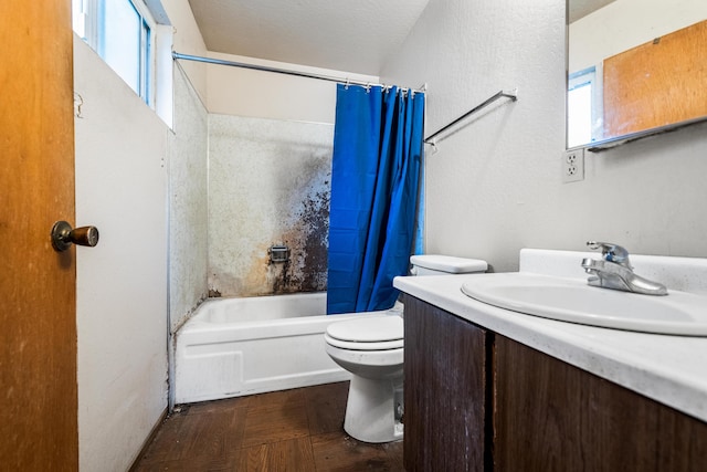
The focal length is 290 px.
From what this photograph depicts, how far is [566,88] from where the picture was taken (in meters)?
0.96

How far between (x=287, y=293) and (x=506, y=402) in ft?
6.80

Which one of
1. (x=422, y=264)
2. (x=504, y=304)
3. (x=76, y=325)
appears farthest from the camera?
(x=422, y=264)

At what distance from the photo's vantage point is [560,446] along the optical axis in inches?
16.2

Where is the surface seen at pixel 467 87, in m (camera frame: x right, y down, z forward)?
(0.58, -0.75, 1.45)

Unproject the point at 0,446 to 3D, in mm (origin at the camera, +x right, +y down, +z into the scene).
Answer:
(-558, 332, 453)

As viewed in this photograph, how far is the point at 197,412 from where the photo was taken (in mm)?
1399

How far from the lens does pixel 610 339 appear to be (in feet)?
1.28

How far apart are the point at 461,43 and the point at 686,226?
1287 millimetres

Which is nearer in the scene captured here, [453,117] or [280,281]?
[453,117]

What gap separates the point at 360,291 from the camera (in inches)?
72.4

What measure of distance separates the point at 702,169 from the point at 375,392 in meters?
1.25

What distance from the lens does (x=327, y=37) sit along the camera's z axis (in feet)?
6.76

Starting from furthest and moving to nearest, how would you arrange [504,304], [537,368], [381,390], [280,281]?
[280,281], [381,390], [504,304], [537,368]

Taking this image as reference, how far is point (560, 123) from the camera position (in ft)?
3.23

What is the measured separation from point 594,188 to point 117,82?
160 cm

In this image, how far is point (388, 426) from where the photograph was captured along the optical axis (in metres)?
1.24

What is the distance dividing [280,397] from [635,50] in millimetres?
1951

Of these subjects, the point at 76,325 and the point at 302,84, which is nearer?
the point at 76,325

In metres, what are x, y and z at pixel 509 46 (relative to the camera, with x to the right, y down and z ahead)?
(0.65, -0.79, 1.19)

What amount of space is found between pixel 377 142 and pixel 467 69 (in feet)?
2.08

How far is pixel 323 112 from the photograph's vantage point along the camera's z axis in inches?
98.1

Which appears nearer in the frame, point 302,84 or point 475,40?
point 475,40
